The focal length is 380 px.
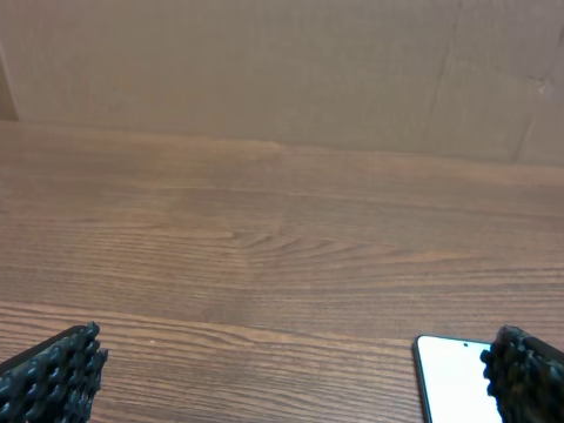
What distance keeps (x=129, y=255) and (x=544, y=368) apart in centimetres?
34.9

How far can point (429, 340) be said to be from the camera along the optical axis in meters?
0.29

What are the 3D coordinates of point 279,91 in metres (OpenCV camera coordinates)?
(-0.004, -0.181, 0.576)

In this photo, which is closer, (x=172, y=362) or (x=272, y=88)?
(x=172, y=362)

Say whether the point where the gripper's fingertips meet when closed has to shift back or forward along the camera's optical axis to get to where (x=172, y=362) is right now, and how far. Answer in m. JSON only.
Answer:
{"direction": "forward", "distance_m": 0.173}

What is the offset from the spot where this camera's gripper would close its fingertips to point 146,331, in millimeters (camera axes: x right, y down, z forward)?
(-102, 57, 193)

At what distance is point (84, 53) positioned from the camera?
572mm

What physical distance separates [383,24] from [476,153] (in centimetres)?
24.7

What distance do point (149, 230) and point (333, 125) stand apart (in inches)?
13.07

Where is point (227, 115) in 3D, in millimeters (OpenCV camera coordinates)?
(-86, -150, 601)

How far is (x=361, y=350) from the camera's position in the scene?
0.930ft

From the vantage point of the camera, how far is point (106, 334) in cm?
28.4

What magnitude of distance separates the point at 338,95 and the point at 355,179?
141 mm

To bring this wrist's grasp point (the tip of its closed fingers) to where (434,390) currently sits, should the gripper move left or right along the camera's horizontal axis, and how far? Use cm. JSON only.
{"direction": "right", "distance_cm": 10.3}

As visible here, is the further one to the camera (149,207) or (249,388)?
(149,207)

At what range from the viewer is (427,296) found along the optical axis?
1.095 feet

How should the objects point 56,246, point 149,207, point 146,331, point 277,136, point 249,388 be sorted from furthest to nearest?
point 277,136 → point 149,207 → point 56,246 → point 146,331 → point 249,388

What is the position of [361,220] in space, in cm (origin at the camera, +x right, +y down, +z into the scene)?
(9.0, 1.0, 43.3)

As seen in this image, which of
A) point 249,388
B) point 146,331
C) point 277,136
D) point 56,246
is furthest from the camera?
point 277,136

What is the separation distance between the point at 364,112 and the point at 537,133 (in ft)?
0.87

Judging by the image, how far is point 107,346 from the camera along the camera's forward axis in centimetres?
27.6

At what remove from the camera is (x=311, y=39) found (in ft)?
1.76

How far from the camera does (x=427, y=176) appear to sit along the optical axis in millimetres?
535

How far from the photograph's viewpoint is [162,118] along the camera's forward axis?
611 millimetres

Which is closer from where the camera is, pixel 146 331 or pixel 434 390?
pixel 434 390

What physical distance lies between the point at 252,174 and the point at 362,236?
18.1cm

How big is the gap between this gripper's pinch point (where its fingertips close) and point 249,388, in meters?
0.18
